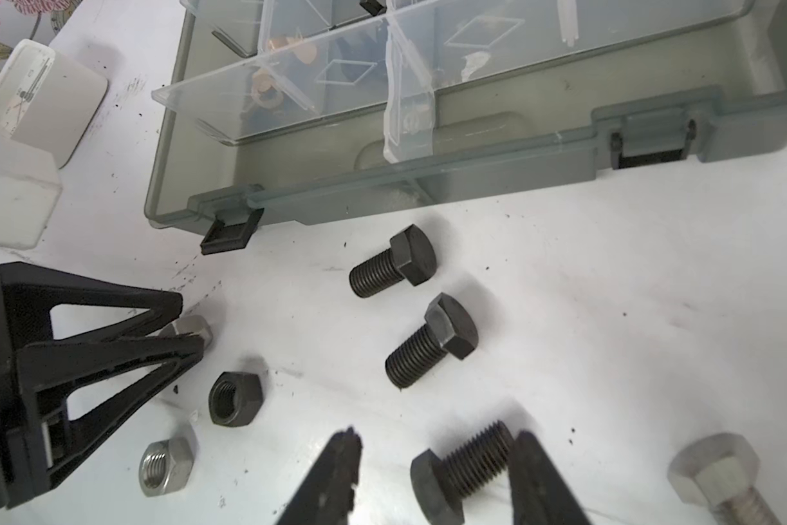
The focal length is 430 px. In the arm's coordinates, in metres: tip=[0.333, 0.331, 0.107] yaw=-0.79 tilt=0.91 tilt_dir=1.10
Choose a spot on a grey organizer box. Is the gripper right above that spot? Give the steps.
Grey organizer box: at (677, 66)
Where the gripper would land: (502, 426)
Error right in the image ≈ 0.087 m
Error up in the image ≈ 0.136 m
Image right, in the arm's axes = (cos(yaw), sin(yaw)) = (cos(-0.79), sin(-0.79)) = (0.704, -0.710)
Image up, in the arm's axes = (-sin(yaw), cos(yaw)) = (0.710, 0.704)
Move = error right × image right + error up × image up = 0.087 × (0.704, -0.710) + 0.136 × (0.710, 0.704) = (0.158, 0.034) m
Target = tip + move = (0.333, 0.331) + (0.158, 0.034) = (0.491, 0.365) m
Length of the move = √(0.158² + 0.034²) = 0.162 m
Lined up (within 0.02 m)? 0.162 ≥ 0.02, so no
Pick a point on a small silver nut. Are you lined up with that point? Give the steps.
Small silver nut: at (166, 464)
Where the gripper would land: (502, 426)
Error right in the image ≈ -0.175 m
Error up in the image ≈ -0.019 m
Image right, in the arm's axes = (cos(yaw), sin(yaw)) = (cos(-0.79), sin(-0.79)) = (0.704, -0.710)
Image up, in the arm's axes = (-sin(yaw), cos(yaw)) = (0.710, 0.704)
Move = error right × image right + error up × image up = -0.175 × (0.704, -0.710) + (-0.019) × (0.710, 0.704) = (-0.137, 0.111) m
Target = tip + move = (0.333, 0.331) + (-0.137, 0.111) = (0.196, 0.442) m
Length of the move = √((-0.137)² + 0.111²) = 0.176 m
Lined up (within 0.02 m)? 0.176 ≥ 0.02, so no
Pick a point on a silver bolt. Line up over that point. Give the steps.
Silver bolt: at (711, 472)
Where the gripper would land: (502, 426)
Error right in the image ≈ 0.065 m
Error up in the image ≈ -0.010 m
Image right, in the arm's axes = (cos(yaw), sin(yaw)) = (cos(-0.79), sin(-0.79)) = (0.704, -0.710)
Image up, in the arm's axes = (-sin(yaw), cos(yaw)) = (0.710, 0.704)
Move = error right × image right + error up × image up = 0.065 × (0.704, -0.710) + (-0.010) × (0.710, 0.704) = (0.039, -0.053) m
Target = tip + move = (0.333, 0.331) + (0.039, -0.053) = (0.372, 0.278) m
Length of the move = √(0.039² + (-0.053)²) = 0.066 m
Lined up before the move (within 0.02 m)? 0.066 ≥ 0.02, so no
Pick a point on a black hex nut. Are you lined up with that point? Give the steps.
Black hex nut: at (235, 399)
Where the gripper would land: (502, 426)
Error right in the image ≈ -0.146 m
Error up in the image ≈ 0.009 m
Image right, in the arm's axes = (cos(yaw), sin(yaw)) = (cos(-0.79), sin(-0.79)) = (0.704, -0.710)
Image up, in the arm's axes = (-sin(yaw), cos(yaw)) = (0.710, 0.704)
Move = error right × image right + error up × image up = -0.146 × (0.704, -0.710) + 0.009 × (0.710, 0.704) = (-0.096, 0.110) m
Target = tip + move = (0.333, 0.331) + (-0.096, 0.110) = (0.237, 0.441) m
Length of the move = √((-0.096)² + 0.110²) = 0.146 m
Lined up (within 0.02 m)? 0.146 ≥ 0.02, so no
